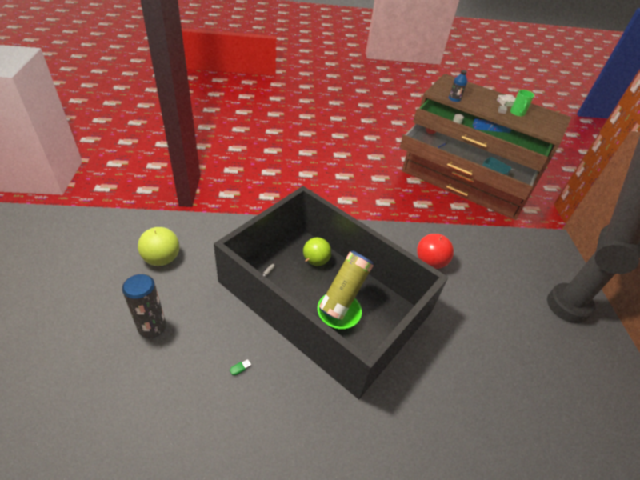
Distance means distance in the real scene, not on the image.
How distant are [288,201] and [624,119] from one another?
6.467 ft

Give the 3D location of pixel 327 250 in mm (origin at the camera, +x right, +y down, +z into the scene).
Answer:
(17, 24, 946)

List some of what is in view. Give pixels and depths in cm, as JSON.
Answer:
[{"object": "can", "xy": [144, 305], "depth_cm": 74.4}, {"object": "plug", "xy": [239, 367], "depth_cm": 78.7}]

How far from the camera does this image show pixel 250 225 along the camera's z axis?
2.905ft

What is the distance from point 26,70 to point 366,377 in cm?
205.2

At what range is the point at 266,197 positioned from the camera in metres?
2.406

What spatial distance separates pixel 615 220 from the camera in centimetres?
78.5

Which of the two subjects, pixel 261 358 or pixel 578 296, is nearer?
pixel 261 358

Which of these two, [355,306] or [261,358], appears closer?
[261,358]

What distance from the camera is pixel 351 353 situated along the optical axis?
2.314 ft

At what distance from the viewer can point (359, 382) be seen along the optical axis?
2.427ft

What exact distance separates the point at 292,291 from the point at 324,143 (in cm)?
204.3

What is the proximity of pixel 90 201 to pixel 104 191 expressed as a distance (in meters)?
0.094

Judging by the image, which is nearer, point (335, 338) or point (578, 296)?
point (335, 338)

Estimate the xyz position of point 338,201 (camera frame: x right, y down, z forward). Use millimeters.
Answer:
(106, -219, 2441)

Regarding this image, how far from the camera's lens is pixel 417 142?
7.268 ft

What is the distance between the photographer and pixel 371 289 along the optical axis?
94.9 cm

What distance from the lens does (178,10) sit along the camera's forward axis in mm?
1822
